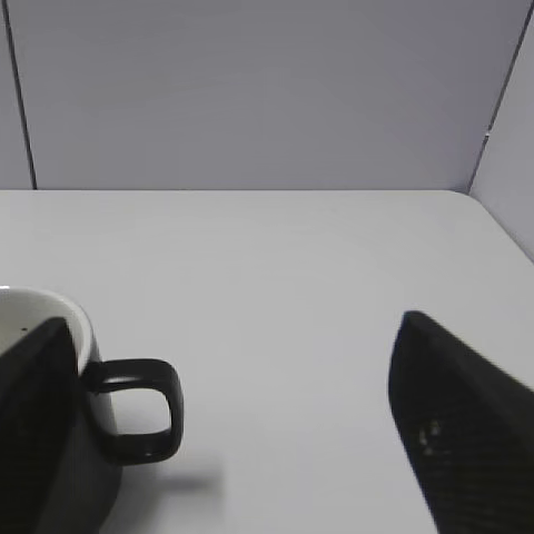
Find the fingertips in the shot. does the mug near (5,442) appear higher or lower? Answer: Lower.
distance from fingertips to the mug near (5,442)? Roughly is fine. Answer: 5 centimetres.
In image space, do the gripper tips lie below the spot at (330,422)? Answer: No.
